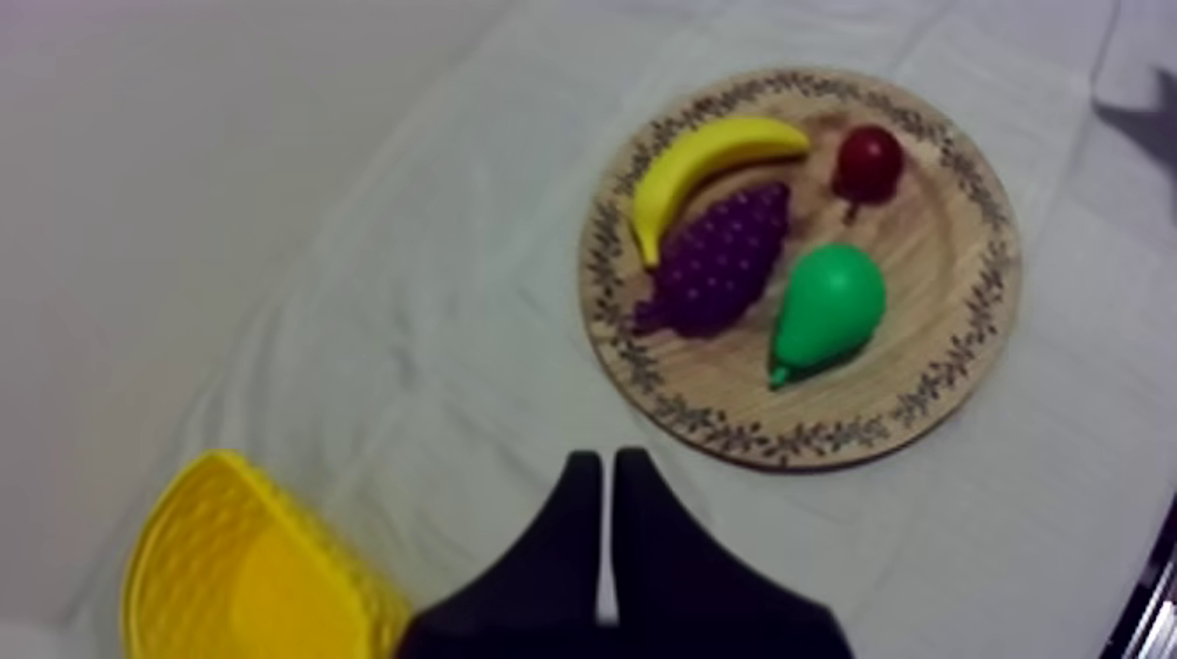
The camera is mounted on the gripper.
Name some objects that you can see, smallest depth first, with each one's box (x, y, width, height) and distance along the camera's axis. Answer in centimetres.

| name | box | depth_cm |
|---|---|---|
| green toy pear | [769, 244, 117, 145] | 39.5 |
| purple toy grapes | [634, 182, 156, 155] | 43.4 |
| round wooden plate | [578, 68, 443, 403] | 43.5 |
| red toy cherry | [832, 124, 72, 79] | 43.9 |
| yellow toy banana | [632, 116, 179, 152] | 48.3 |
| yellow plastic basket | [123, 452, 287, 207] | 48.9 |

